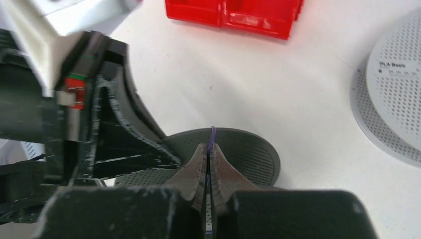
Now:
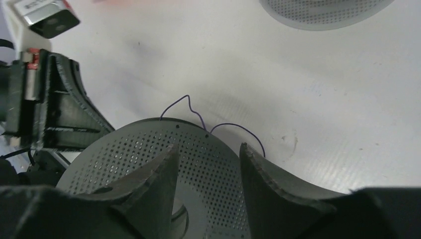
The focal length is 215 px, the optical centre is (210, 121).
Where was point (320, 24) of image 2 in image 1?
[408, 158]
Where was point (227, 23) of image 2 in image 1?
[310, 110]
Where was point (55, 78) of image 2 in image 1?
moved
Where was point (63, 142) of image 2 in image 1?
moved
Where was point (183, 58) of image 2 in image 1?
[255, 125]
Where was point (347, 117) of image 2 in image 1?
out of view
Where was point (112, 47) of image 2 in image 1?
[181, 77]
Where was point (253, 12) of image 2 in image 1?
[341, 113]
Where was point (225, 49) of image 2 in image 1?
[301, 136]
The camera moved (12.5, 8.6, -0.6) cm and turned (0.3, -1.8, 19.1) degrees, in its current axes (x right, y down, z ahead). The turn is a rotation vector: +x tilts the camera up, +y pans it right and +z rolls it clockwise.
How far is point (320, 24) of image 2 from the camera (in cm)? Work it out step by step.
Match in image 1: (408, 158)
Lens distortion: small
Corrected for the turn = (408, 158) rotated by (-0.3, 1.8, -19.1) degrees = (422, 90)
Shift in x = 422 - 320 = 102 px
Pixels from centre = 422 - 210 = 212 px
Depth = (focal length * move right - pixels from centre * move ahead) / shift = (215 * 12.5 - 212 * (-0.6)) / 102 = (2687.5 - (-127.2)) / 102 = 2814.7 / 102 = 27.6 cm
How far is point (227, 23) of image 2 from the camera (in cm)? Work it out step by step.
Match in image 1: (310, 110)
Lens distortion: small
Corrected for the turn = (310, 110) rotated by (-0.3, 1.8, -19.1) degrees = (309, 77)
Shift in x = 309 - 227 = 82 px
Pixels from centre = 309 - 210 = 99 px
Depth = (focal length * move right - pixels from centre * move ahead) / shift = (215 * 12.5 - 99 * (-0.6)) / 82 = (2687.5 - (-59.4)) / 82 = 2746.9 / 82 = 33.5 cm
